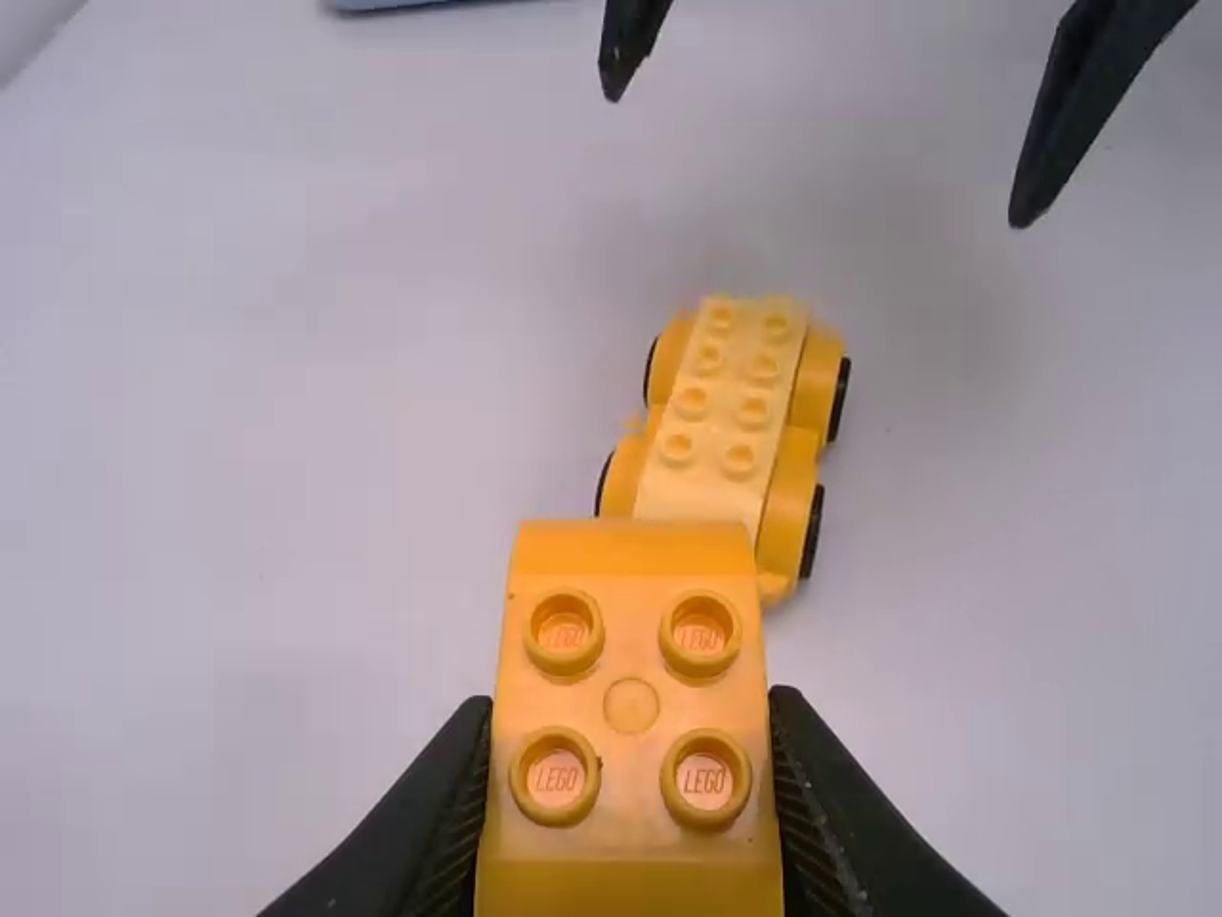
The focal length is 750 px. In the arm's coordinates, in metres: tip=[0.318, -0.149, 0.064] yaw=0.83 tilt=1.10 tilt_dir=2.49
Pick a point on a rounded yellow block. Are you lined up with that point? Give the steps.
Rounded yellow block: at (631, 709)
Going straight down, the gripper lands at: (631, 736)
Error right in the picture ≈ 0.001 m
Error up in the picture ≈ 0.000 m
Picture right, in the arm's axes = (cos(yaw), sin(yaw)) = (cos(0.83), sin(0.83)) = (0.675, 0.738)
Picture up, in the arm's axes = (-sin(yaw), cos(yaw)) = (-0.738, 0.675)
Move = error right × picture right + error up × picture up = 0.001 × (0.675, 0.738) + 0.000 × (-0.738, 0.675) = (0.001, 0.001) m
New position = tip + move = (0.318, -0.149) + (0.001, 0.001) = (0.319, -0.148) m
Distance to move = √(0.001² + 0.001²) = 0.001 m
Lined up (within 0.02 m)? 0.001 < 0.02, so yes
